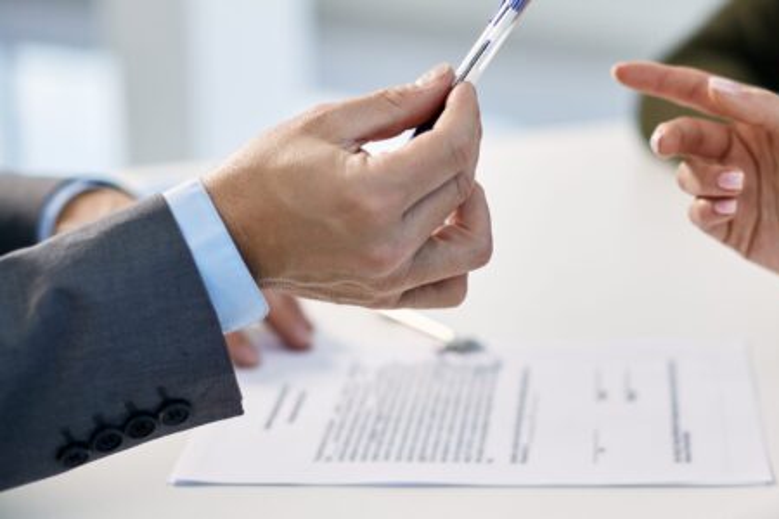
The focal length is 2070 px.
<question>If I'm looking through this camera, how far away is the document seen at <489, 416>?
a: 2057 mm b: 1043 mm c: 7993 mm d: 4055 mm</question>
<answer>b: 1043 mm</answer>
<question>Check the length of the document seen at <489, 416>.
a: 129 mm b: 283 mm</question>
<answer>b: 283 mm</answer>
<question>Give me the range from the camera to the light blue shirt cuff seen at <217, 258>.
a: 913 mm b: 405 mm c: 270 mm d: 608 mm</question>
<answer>a: 913 mm</answer>
